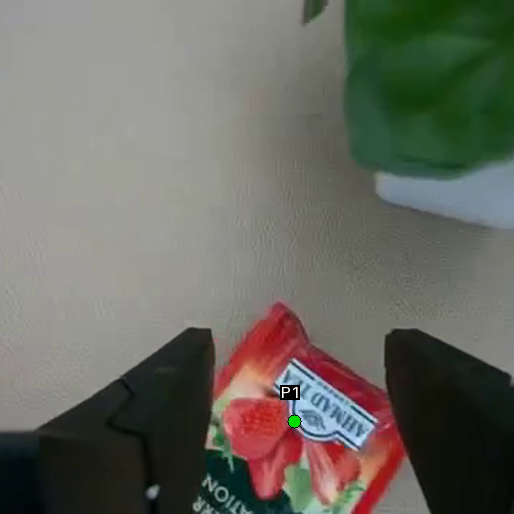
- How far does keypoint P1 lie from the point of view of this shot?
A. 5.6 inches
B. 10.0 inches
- A
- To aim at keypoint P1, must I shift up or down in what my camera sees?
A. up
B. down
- B
